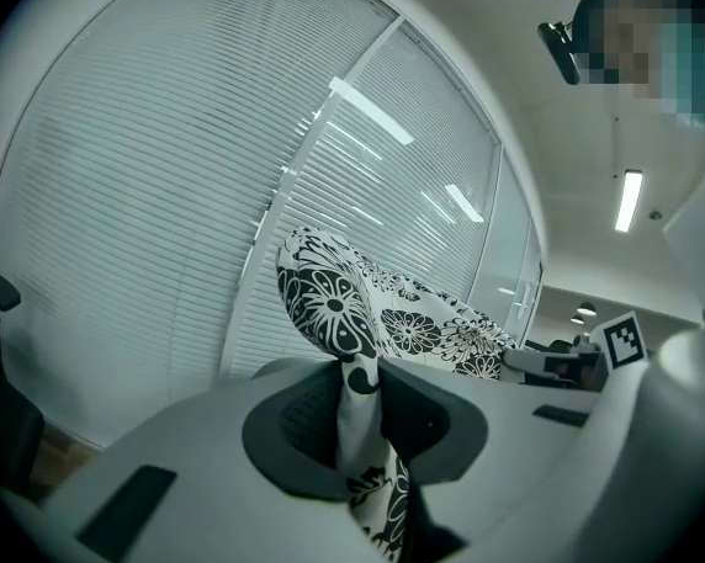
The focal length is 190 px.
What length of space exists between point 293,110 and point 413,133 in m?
0.297

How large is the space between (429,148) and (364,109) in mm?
209

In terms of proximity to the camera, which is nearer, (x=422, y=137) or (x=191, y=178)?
(x=191, y=178)

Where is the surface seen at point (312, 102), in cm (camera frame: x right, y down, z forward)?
(-8.7, -37.8, 29.2)

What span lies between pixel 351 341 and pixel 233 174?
0.405m

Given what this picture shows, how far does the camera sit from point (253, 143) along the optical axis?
11.80 inches

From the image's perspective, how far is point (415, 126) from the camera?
1.230ft

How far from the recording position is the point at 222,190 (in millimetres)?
308

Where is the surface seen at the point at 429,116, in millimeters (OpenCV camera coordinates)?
(211, -450, 377)

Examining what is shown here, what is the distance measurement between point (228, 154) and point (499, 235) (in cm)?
99.8

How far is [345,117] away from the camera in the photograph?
12.90 inches

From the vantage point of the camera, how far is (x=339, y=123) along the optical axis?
33.4 centimetres

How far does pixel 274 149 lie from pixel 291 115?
0.087 metres

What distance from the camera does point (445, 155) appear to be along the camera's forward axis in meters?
0.439

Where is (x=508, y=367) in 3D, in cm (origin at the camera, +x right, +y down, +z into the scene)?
(22.1, 12.7, 20.8)

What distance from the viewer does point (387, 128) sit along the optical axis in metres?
0.363

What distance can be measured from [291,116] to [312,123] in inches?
1.91

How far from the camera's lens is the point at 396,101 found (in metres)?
0.333

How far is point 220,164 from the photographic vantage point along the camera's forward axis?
28.8 centimetres
